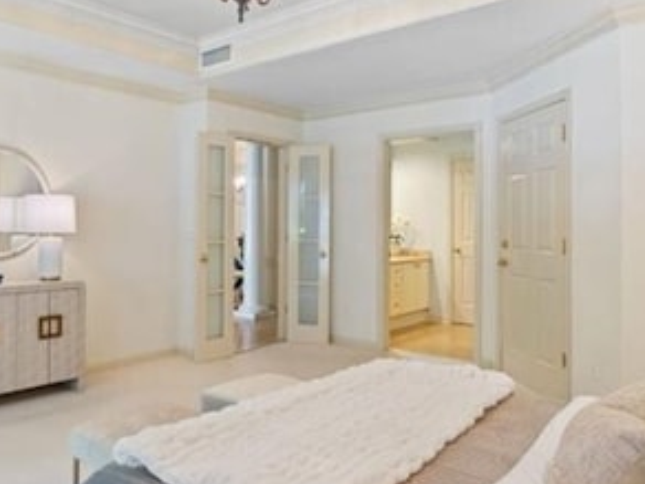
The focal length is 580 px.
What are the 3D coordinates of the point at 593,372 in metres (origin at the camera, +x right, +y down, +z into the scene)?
(1.58, 0.77, 3.66)

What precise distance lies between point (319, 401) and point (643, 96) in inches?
99.2

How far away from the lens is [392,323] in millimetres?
6940

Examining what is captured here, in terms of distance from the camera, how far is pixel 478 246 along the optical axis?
16.5ft

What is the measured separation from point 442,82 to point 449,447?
3776 millimetres

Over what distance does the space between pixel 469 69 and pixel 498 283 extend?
171 centimetres

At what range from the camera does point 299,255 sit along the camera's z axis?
243 inches

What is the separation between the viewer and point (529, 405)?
87.1 inches

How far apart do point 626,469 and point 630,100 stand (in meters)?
2.64

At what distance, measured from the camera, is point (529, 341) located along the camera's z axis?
14.5 feet

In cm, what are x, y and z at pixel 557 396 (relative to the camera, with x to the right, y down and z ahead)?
(154, 102, 409)

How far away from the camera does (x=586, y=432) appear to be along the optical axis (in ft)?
4.38

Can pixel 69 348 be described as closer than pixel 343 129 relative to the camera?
Yes

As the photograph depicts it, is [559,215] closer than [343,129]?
Yes

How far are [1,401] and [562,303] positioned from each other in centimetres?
381

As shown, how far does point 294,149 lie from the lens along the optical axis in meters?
5.99

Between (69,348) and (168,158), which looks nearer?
(69,348)

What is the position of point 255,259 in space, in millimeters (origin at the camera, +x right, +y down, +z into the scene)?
(-892, 217, 7403)

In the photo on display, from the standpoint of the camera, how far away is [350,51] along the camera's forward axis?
400 centimetres

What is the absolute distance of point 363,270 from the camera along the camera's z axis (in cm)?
577

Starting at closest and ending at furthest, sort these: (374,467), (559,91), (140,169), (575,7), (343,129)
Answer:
(374,467), (575,7), (559,91), (140,169), (343,129)

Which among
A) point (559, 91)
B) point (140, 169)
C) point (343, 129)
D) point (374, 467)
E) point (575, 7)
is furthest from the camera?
point (343, 129)

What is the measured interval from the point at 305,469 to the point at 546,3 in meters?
2.82
